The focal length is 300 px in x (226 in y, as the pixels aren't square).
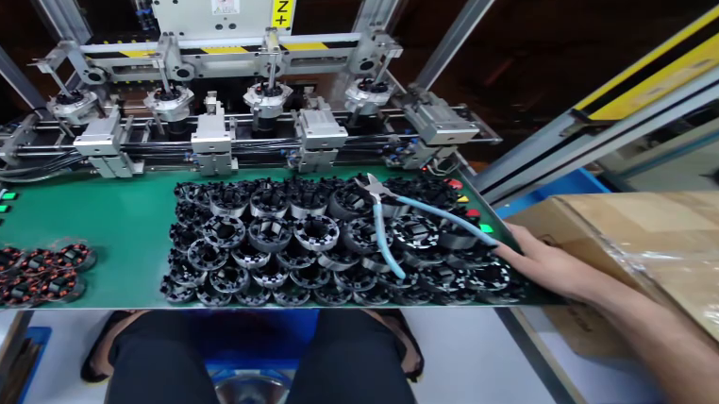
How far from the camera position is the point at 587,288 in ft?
1.761

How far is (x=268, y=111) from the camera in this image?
511 mm

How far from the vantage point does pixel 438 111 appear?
55.0 cm

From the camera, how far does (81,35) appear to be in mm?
647

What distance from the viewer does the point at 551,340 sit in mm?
664

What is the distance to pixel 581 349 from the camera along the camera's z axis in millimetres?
650

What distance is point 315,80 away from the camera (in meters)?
0.956

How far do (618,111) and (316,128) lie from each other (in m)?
0.340

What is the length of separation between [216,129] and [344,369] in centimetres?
53.8

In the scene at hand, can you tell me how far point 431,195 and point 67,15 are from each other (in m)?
1.225

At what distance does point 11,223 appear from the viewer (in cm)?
36.2

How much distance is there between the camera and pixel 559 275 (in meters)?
0.549

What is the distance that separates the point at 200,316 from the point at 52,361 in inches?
19.14

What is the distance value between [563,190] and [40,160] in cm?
164.5

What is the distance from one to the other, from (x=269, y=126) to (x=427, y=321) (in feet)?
3.025

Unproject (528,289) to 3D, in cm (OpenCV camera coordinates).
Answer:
(19.3, 14.3, 54.8)

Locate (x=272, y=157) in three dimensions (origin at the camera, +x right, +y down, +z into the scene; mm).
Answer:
(-165, -117, 599)

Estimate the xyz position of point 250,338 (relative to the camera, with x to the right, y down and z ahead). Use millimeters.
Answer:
(-357, 607, 1041)
